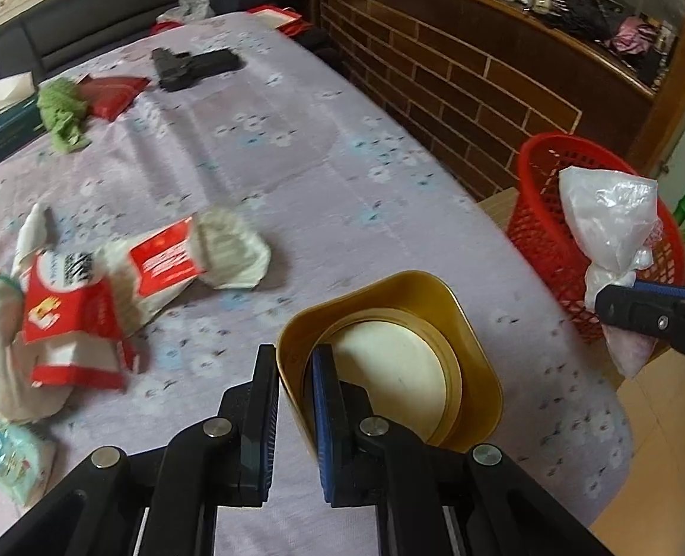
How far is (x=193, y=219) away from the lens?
8.42 inches

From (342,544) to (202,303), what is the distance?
177mm

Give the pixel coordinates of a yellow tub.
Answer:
(470, 341)

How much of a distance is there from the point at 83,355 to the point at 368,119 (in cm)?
32.6

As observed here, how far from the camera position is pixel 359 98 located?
14.73 inches

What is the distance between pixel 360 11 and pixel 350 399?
102.3 cm

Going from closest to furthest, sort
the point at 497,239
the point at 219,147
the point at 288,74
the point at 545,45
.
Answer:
the point at 497,239 → the point at 219,147 → the point at 288,74 → the point at 545,45

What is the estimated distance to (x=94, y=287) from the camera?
0.189m

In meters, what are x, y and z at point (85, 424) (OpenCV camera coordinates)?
(-0.163, 0.099, 0.179)

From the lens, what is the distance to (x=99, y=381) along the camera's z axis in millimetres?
178

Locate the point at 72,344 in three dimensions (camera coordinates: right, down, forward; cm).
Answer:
(-15.4, 4.1, 16.6)

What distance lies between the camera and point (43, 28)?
76.7cm

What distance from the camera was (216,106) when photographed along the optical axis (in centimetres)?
36.5

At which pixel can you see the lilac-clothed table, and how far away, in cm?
(328, 163), 31.1 cm

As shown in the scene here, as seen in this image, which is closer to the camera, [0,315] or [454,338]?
[454,338]

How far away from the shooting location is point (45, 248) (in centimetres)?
24.6

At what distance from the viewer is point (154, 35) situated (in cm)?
50.7

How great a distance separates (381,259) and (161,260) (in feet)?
0.494

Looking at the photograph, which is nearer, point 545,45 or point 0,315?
point 0,315
